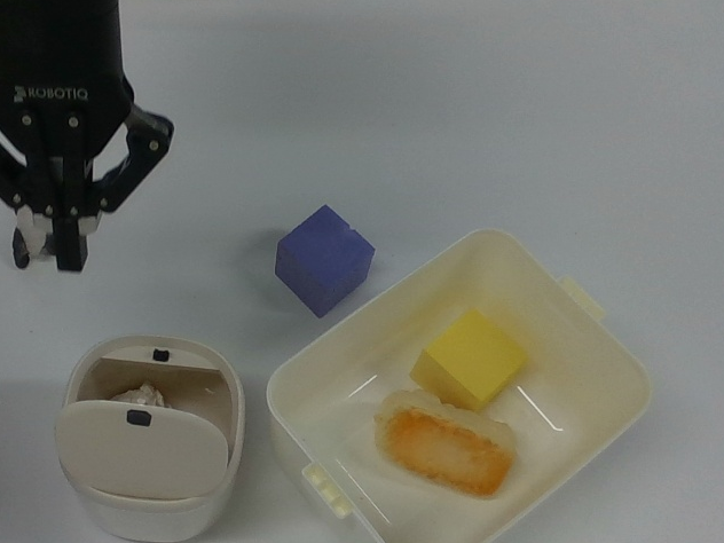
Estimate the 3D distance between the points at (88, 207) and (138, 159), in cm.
4.7
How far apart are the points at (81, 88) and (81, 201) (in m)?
0.068
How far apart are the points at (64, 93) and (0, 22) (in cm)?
5.7
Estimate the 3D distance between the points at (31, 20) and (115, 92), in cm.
6.4
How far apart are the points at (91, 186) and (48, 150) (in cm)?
3.6
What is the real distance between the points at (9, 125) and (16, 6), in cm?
8.2
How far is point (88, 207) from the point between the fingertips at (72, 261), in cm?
4.6
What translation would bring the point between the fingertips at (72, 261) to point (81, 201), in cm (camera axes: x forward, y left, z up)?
-4.0, -1.1, 3.2
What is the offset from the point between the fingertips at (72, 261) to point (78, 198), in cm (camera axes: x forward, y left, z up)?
-4.1, -0.9, 3.3
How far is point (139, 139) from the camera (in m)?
0.560
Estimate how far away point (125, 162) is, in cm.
56.3
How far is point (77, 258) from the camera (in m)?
0.603
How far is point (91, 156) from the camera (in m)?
0.562
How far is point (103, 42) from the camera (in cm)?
51.5
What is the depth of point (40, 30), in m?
0.495
